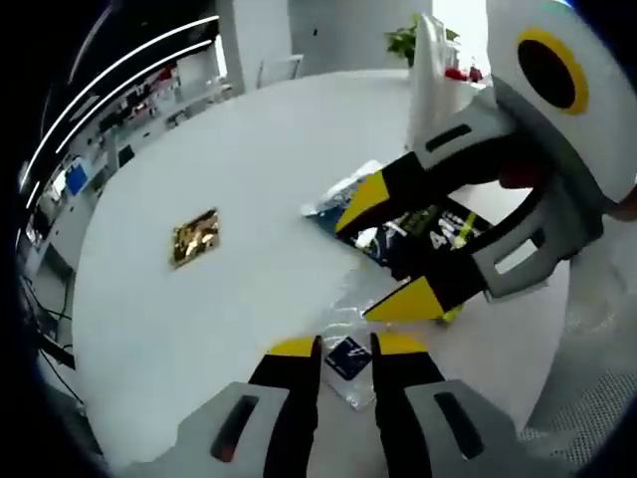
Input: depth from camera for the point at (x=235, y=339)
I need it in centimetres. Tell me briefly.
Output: 12.6 cm from the camera.
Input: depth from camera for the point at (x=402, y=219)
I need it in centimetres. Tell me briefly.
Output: 17.9 cm from the camera.
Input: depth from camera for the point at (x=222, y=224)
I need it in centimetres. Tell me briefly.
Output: 19.4 cm from the camera.
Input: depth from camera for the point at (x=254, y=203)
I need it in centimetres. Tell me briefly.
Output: 21.0 cm from the camera.
